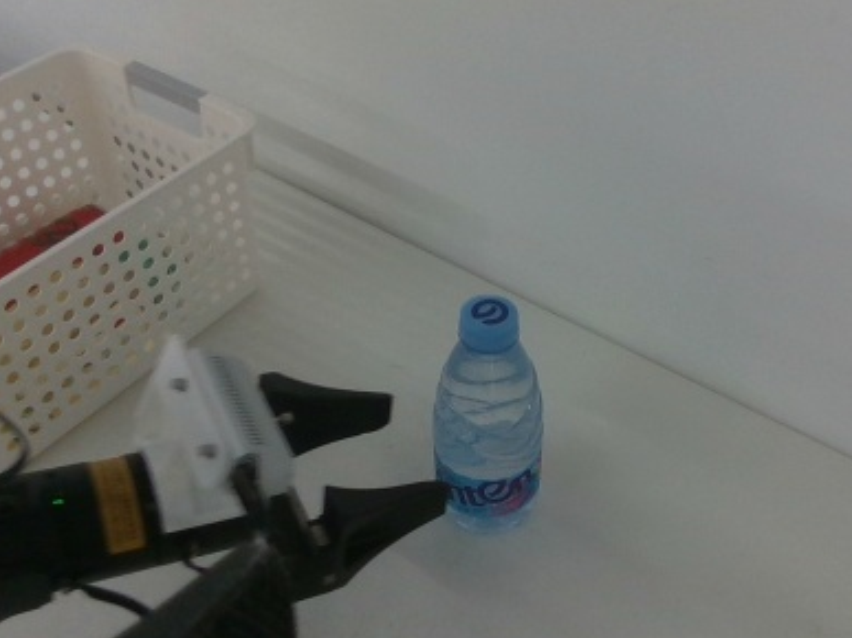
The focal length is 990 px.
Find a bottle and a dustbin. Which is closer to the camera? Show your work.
Bottle: at (489, 419), depth: about 54.5 cm
Dustbin: at (168, 221), depth: about 63.4 cm
Comparison: 54.5 < 63.4
Answer: bottle
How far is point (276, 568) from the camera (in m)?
0.11
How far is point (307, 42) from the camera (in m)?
0.75
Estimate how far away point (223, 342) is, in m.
0.72
